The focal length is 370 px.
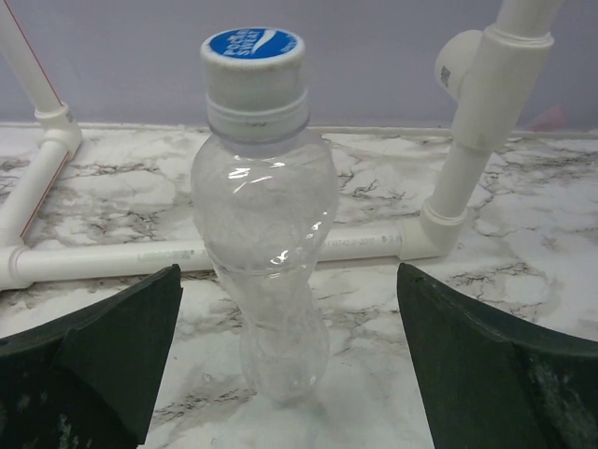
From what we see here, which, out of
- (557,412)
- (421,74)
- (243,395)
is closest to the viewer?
(557,412)

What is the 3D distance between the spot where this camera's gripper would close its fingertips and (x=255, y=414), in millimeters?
130

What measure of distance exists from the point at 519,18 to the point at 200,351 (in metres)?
0.272

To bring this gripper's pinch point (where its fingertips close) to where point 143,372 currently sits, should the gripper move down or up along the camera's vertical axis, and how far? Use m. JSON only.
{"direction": "down", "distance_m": 0.026}

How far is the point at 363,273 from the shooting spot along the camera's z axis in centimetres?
30.1

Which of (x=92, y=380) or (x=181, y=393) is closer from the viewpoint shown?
(x=92, y=380)

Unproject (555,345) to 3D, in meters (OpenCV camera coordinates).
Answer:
(0.048, 0.022, 0.068)

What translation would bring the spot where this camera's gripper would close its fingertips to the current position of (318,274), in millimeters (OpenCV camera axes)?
(19, 19, 150)

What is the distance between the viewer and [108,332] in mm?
94

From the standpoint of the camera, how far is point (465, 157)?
233 millimetres

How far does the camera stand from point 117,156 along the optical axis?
41.4cm

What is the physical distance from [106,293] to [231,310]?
0.342 ft

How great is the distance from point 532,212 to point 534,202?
0.016 m

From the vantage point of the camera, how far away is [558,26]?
363mm

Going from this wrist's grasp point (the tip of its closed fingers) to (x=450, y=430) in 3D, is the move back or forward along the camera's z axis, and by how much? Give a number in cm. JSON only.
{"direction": "back", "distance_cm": 5.3}

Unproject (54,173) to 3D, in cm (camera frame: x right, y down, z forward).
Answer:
(-25.5, -5.5, 37.4)

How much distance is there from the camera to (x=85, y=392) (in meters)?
0.084

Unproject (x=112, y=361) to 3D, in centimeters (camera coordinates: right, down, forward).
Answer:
(-5.0, 3.5, 9.6)

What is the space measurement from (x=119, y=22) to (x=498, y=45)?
0.378m

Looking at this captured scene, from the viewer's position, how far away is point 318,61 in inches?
15.83

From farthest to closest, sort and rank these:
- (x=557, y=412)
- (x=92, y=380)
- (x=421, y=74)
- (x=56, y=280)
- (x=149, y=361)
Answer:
(x=421, y=74) > (x=56, y=280) > (x=149, y=361) > (x=92, y=380) > (x=557, y=412)

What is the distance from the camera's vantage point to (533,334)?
7.7 cm

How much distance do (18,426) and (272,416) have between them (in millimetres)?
186

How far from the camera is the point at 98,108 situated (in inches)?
18.09

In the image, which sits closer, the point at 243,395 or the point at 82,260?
the point at 243,395

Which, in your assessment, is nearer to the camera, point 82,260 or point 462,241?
point 82,260

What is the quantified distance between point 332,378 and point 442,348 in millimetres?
159
